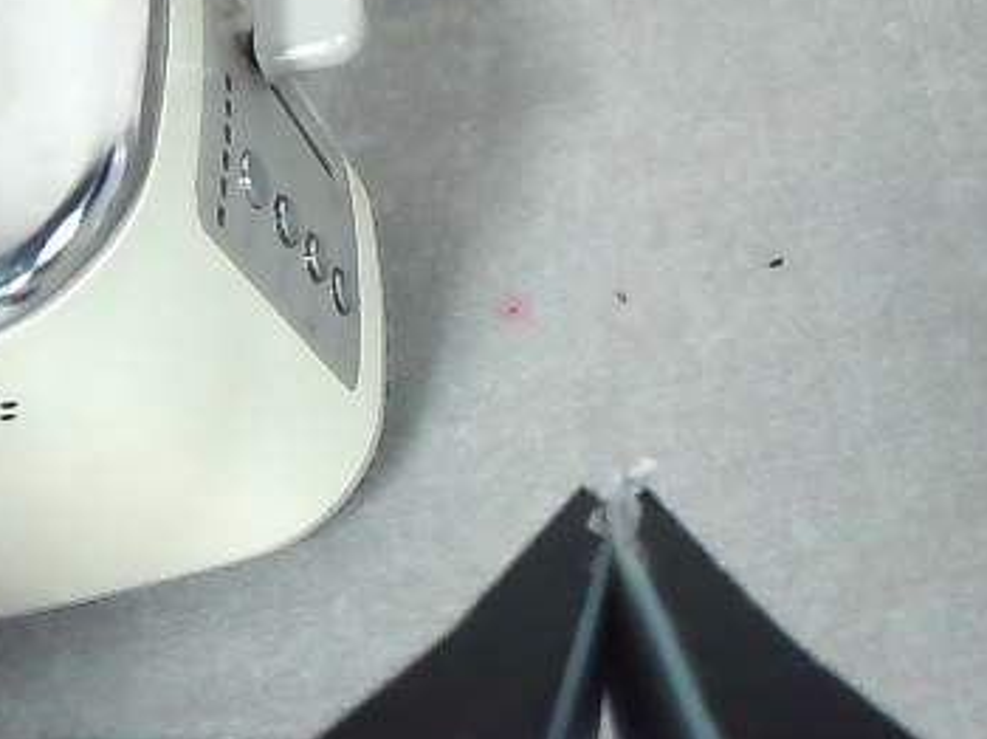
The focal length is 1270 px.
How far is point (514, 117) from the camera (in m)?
0.462
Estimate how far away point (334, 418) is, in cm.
35.7
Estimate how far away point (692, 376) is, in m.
0.407
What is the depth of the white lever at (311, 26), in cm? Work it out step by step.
True span ≈ 2.8 cm
Edge pixels: (255, 34), (364, 19)
Apparent span = √((364 − 255)² + (34 − 19)²) = 110 px
Distance = focal length × true span ÷ apparent span = 1270 × 2.8 ÷ 110 = 32.3 cm
